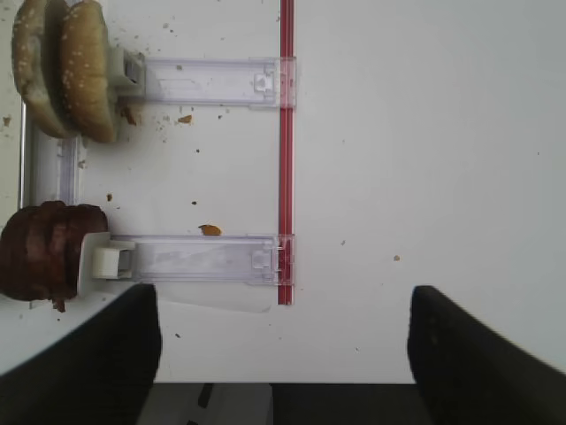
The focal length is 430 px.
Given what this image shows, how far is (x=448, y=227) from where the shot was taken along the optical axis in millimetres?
332

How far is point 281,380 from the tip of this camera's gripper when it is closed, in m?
0.226

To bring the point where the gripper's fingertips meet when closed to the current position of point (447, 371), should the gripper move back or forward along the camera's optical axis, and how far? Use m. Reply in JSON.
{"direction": "back", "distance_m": 0.024}

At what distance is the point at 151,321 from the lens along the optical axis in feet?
0.368

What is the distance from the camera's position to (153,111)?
0.330 m

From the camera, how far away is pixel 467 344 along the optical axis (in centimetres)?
8.7

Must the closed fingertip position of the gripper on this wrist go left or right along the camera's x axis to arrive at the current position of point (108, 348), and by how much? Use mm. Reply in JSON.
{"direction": "left", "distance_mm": 36}

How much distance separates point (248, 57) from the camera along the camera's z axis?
334mm

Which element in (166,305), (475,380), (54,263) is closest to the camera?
(475,380)

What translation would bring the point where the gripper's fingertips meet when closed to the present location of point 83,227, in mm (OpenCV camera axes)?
(-127, -15, 154)

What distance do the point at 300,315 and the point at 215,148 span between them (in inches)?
5.60

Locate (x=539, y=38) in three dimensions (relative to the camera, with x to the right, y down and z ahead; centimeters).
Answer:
(19.9, -12.6, 34.2)

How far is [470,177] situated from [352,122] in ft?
0.328

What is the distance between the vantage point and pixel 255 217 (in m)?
0.328

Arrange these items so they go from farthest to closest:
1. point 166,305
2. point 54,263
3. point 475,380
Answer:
point 166,305 > point 54,263 > point 475,380

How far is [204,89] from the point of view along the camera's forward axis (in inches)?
13.05

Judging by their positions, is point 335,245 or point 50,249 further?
point 335,245

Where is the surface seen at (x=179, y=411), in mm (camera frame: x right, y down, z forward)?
(-78, 156, 320)

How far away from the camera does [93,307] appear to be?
32.0 cm

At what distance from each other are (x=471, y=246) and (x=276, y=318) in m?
0.159

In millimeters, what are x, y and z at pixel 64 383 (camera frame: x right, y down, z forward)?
(-37, 31, 72)

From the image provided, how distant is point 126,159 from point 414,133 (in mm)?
221

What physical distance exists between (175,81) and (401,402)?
296 mm

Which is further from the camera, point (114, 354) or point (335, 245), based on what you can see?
point (335, 245)

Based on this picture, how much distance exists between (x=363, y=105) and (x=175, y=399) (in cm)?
26.2

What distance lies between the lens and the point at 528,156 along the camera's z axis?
13.28 inches
